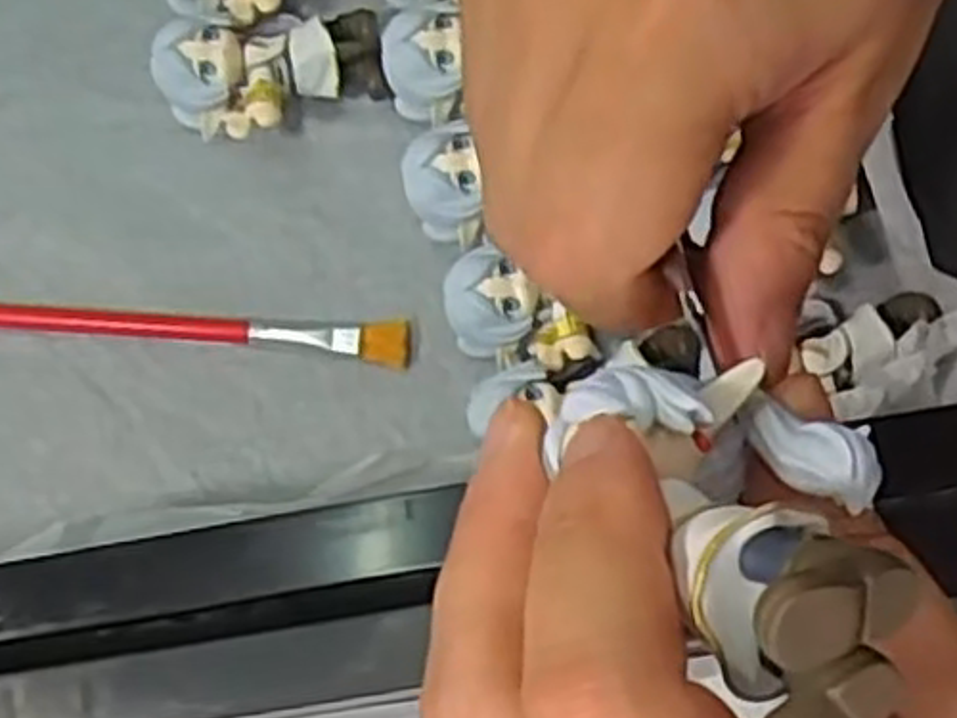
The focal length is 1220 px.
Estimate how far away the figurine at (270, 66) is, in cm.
34.8
